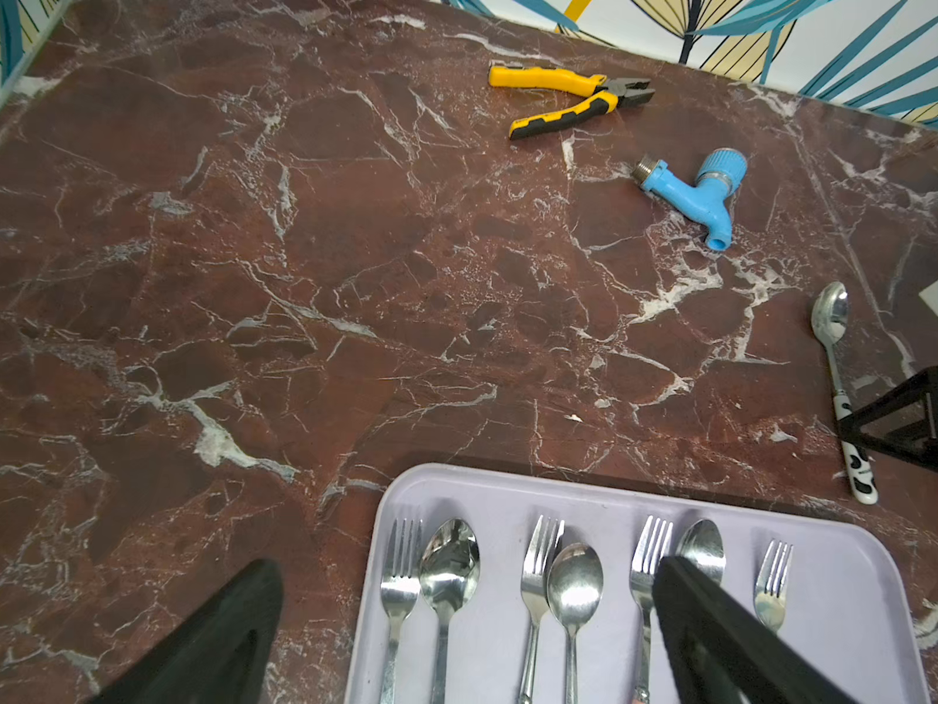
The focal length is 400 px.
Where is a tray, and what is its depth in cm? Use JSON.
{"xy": [856, 566], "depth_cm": 29.6}
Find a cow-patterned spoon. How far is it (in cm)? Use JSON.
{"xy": [831, 313], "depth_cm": 35.4}
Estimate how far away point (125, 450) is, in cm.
24.7
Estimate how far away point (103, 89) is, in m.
0.328
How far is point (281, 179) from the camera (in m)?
0.328
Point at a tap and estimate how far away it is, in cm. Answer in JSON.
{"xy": [689, 189], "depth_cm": 36.8}
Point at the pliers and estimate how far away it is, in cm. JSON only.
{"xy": [596, 106], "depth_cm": 39.4}
